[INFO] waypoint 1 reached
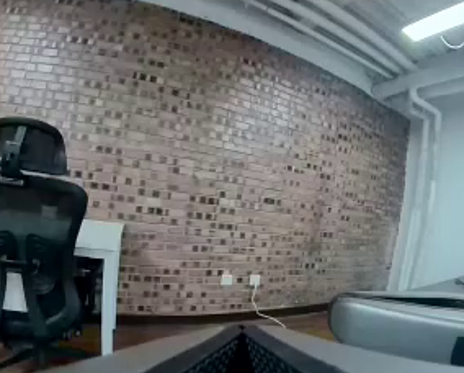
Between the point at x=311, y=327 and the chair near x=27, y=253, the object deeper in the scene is the point at x=311, y=327.
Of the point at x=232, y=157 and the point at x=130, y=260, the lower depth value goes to the point at x=130, y=260.
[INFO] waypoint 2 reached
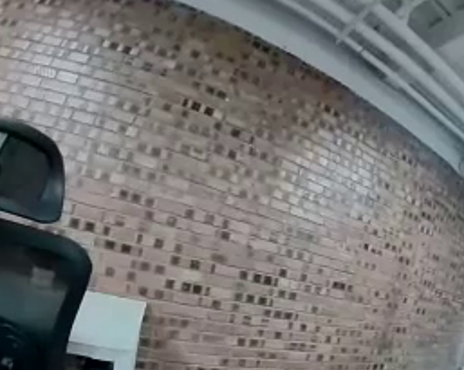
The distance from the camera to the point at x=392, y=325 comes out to 1.54 m.
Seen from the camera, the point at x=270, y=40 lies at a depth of 1.70 m.
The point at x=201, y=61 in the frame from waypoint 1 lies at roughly 1.74 m from the camera.
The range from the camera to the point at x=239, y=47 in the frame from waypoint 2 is 1.65 m.
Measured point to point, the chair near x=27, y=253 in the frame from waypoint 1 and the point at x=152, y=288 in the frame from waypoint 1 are 0.99 m apart.
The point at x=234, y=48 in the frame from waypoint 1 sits 1.83 m from the camera.
